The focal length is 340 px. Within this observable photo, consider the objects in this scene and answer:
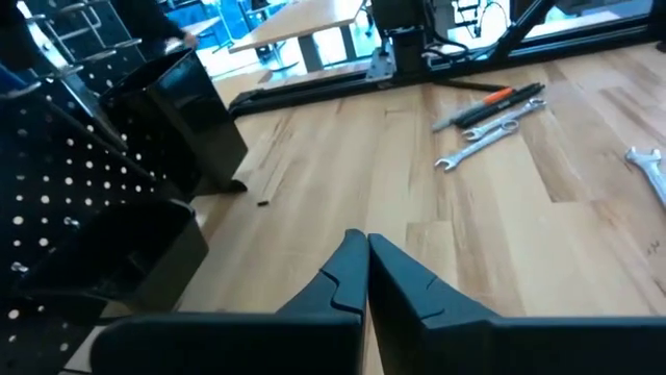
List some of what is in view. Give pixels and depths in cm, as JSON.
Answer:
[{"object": "black cup", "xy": [181, 94], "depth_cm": 32.4}]

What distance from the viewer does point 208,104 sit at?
0.362m

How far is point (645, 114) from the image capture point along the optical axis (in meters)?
0.373

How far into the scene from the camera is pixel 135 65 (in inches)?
14.43

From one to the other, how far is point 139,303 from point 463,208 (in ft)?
0.943

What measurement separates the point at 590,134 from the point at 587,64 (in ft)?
0.640

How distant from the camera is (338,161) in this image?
466 mm

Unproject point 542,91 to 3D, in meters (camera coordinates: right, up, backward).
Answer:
(0.289, 0.139, -0.468)

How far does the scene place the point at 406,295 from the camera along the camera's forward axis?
2.56 inches

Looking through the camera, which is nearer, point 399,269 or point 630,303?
point 399,269

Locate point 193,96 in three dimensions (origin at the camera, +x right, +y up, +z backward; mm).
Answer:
(-145, 95, -340)

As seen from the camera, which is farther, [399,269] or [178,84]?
[178,84]

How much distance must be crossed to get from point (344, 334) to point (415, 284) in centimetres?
3.9

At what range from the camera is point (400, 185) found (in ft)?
1.280

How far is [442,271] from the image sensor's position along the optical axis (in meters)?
0.287

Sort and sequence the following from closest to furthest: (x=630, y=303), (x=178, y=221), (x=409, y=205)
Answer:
(x=630, y=303) → (x=178, y=221) → (x=409, y=205)

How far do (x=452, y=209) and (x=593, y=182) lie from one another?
13.2 centimetres

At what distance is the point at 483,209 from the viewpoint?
328 millimetres
